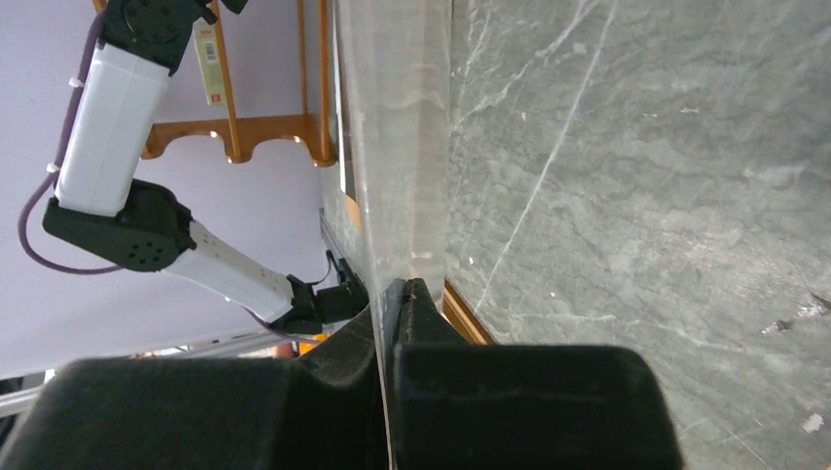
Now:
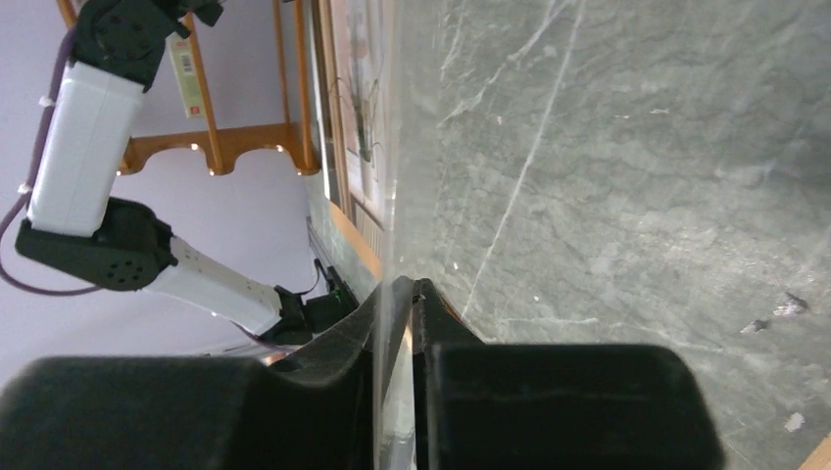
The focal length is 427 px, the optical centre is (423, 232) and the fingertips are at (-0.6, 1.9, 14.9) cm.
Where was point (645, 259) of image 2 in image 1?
[667, 258]
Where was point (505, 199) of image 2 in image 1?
[525, 195]
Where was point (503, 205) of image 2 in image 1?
[523, 200]
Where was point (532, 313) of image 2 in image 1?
[547, 309]
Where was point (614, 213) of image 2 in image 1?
[638, 211]
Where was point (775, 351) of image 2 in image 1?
[797, 351]
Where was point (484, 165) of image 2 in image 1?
[506, 161]
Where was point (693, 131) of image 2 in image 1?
[723, 131]
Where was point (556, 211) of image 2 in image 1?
[577, 207]
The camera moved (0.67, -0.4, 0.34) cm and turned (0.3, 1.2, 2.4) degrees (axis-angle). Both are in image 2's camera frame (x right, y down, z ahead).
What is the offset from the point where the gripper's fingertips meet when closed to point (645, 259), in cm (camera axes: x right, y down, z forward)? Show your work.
Match in image 1: (667, 258)
Lens distortion: small, but the shift is too small to rely on once the turn is undone
Estimated depth ≈ 18.0 cm
Right of the camera = (x − centre x) × depth / focal length = (645 − 423) × 18.0 / 427 = 9.4 cm
Down from the camera = (y − centre y) × depth / focal length = (259 − 232) × 18.0 / 427 = 1.1 cm
From the fingertips = (right, down, depth) − fingertips = (9.4, 1.1, 18.0) − (-0.6, 1.9, 14.9) = (10.0, -0.8, 3.1) cm
Would closing now pinch that exact spot? no
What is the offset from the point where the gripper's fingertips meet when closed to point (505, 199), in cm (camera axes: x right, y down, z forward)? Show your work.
Match in image 1: (525, 195)
Lens distortion: small
With the camera's turn undone = (525, 195) rotated by (-0.3, -1.2, -2.4) degrees = (514, 193)
Disparity in x = 514 − 505 = 9 px, too small to triangulate
Estimated depth ≈ 26.4 cm
Right of the camera = (x − centre x) × depth / focal length = (505 − 423) × 26.4 / 427 = 5.1 cm
Down from the camera = (y − centre y) × depth / focal length = (199 − 232) × 26.4 / 427 = -2.0 cm
From the fingertips = (right, down, depth) − fingertips = (5.1, -2.0, 26.4) − (-0.6, 1.9, 14.9) = (5.7, -3.9, 11.5) cm
Would closing now pinch that exact spot? no
